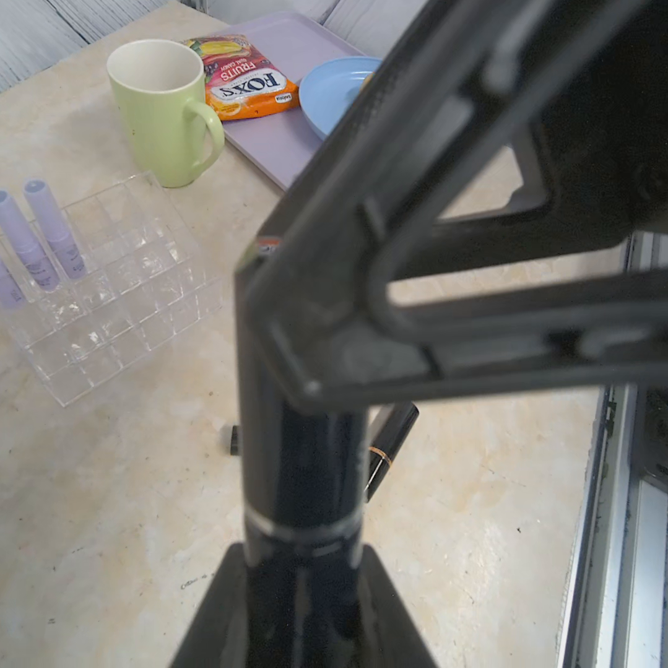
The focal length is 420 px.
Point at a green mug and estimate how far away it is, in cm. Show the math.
Position in the image: (156, 70)
Opposite edges: (125, 123), (204, 99)
Apparent span = √((204 - 125)² + (123 - 99)²) = 83 px
Physical span ≈ 7.3 cm
Distance = focal length · physical span / apparent span = 420 · 7.3 / 83 = 36.9 cm
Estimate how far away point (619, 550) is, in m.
0.29
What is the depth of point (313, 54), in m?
0.57
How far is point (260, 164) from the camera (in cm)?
44.2
